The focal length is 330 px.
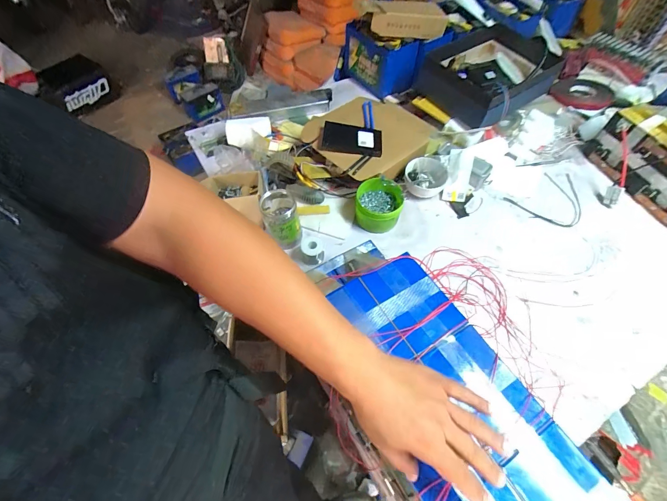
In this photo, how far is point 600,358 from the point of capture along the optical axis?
0.666 metres

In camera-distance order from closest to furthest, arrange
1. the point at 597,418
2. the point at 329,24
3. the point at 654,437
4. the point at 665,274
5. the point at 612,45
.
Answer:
the point at 597,418 < the point at 665,274 < the point at 612,45 < the point at 654,437 < the point at 329,24

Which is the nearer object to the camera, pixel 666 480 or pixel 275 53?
pixel 666 480

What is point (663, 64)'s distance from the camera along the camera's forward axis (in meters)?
1.077

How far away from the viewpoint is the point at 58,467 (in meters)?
0.184

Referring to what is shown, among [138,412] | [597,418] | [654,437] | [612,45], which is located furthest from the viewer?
[654,437]

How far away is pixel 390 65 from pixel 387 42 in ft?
0.219

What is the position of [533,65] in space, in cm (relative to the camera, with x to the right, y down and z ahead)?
(58.7, -54.1, 97.8)

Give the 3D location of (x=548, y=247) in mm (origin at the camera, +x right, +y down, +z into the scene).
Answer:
(532, -7, 823)

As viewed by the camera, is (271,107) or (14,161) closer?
(14,161)

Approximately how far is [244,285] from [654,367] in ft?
2.735

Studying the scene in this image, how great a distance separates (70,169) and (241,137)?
0.763 m

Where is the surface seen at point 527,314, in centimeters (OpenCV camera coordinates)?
(42.5, 14.0, 72.8)

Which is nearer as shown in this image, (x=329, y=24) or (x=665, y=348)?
(x=665, y=348)

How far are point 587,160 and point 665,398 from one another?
104.8 centimetres

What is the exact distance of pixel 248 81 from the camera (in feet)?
7.823

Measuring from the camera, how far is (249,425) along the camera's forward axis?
15.77 inches

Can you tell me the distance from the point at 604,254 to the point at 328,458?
1049 mm

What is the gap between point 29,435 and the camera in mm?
178

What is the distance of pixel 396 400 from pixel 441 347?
154 mm

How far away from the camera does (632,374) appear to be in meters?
0.649

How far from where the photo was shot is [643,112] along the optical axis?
82.8 centimetres

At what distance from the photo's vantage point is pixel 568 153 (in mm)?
960
